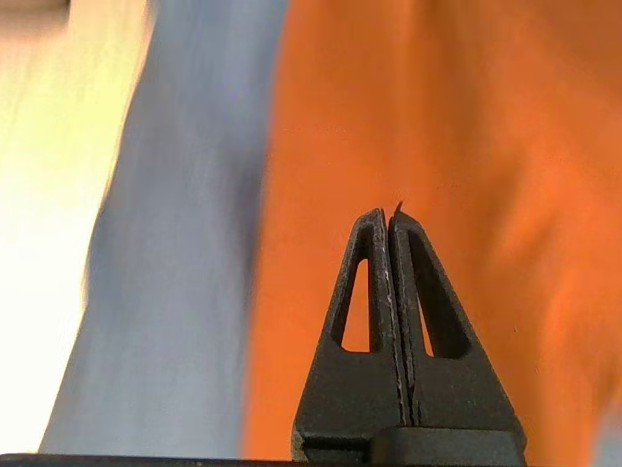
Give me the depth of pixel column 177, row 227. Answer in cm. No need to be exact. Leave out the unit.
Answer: 27
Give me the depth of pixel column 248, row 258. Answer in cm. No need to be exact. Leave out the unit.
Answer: 26
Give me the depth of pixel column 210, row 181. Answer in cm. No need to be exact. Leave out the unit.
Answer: 27
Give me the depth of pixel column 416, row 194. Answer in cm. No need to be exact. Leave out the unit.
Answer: 25
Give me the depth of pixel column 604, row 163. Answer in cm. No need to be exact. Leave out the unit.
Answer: 25
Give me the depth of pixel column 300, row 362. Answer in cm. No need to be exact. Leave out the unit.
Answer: 26
